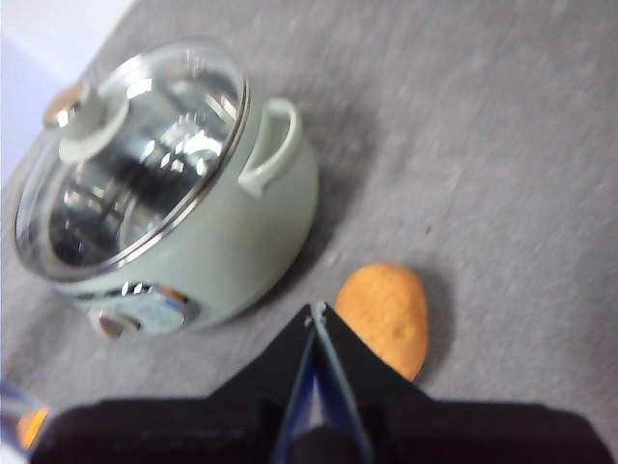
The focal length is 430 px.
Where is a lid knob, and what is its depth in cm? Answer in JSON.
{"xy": [75, 110], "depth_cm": 30.3}
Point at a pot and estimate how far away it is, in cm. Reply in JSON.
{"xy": [140, 152], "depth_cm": 42.5}
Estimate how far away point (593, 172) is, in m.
0.315
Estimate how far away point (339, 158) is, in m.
0.437
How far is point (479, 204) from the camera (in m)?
0.344
